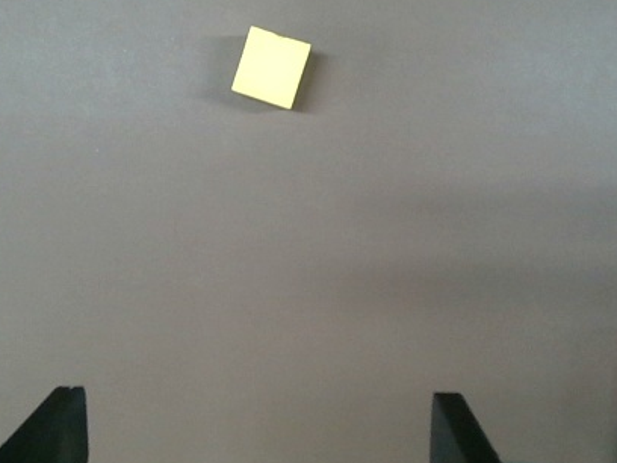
Operator: What gripper opening do I need for the yellow cube at pixel (272, 59)?
Robot: 5.8 cm.
Operator: How far away does the yellow cube at pixel (272, 59) sit from the point where this was shot?
Robot: 55.0 cm.
